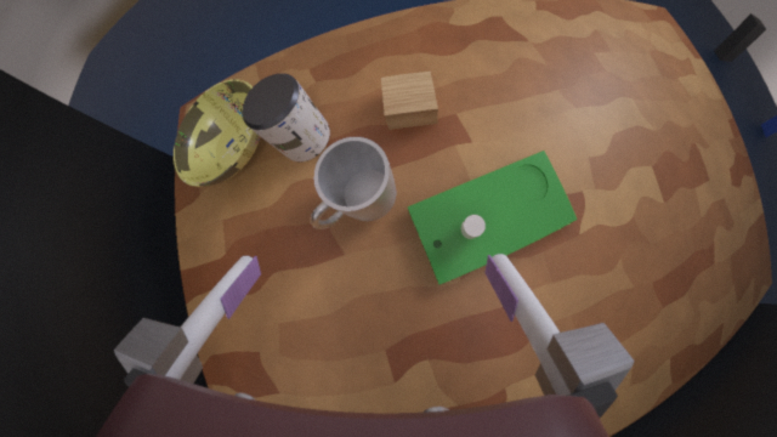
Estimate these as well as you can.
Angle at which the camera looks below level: 78 degrees
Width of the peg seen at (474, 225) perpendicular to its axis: 0.9 inches
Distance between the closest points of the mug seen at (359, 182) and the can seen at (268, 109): 2.0 inches
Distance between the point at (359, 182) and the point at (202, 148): 10.9 inches
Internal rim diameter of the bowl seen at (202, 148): 6.4 inches
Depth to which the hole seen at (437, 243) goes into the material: 0.3 inches
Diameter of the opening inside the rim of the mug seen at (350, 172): 2.6 inches
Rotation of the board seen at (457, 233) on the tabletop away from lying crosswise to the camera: 22 degrees
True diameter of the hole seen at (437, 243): 0.4 inches
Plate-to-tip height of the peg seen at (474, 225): 1.1 inches
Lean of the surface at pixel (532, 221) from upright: 90 degrees
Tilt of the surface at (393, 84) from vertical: 90 degrees
